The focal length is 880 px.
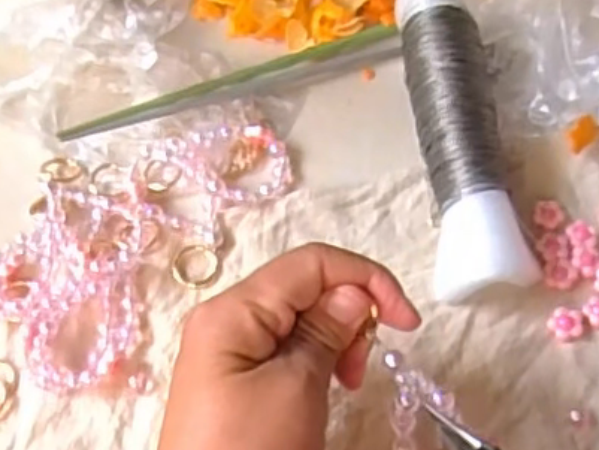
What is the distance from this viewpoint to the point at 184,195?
461 mm

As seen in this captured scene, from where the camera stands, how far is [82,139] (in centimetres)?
48.0

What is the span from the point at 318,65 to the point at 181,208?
0.390ft

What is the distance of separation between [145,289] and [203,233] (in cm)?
4.0

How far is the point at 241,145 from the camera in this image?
470 mm

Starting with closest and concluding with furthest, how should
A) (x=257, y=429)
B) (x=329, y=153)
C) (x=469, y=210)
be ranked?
(x=257, y=429) < (x=469, y=210) < (x=329, y=153)

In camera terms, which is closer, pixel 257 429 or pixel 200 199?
pixel 257 429

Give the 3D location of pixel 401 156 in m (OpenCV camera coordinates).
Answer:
(0.054, -0.037, 0.469)

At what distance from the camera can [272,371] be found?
0.31 m

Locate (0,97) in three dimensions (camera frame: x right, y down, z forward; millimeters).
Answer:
(-171, -72, 498)

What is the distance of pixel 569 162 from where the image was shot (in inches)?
17.95

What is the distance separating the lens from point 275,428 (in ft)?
0.98

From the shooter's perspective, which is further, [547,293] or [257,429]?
[547,293]

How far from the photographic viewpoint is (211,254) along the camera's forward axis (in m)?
0.44

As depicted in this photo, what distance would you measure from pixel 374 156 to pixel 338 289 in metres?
0.15

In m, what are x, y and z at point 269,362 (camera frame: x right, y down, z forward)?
(-0.011, 0.049, 0.313)

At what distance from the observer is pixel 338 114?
48.9 centimetres

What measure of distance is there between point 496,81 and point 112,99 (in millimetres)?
217

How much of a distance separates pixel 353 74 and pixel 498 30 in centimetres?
8.6

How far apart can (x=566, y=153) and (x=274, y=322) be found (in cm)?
21.3

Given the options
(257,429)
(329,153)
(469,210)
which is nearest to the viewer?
(257,429)

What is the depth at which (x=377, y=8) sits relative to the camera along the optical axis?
51.4cm
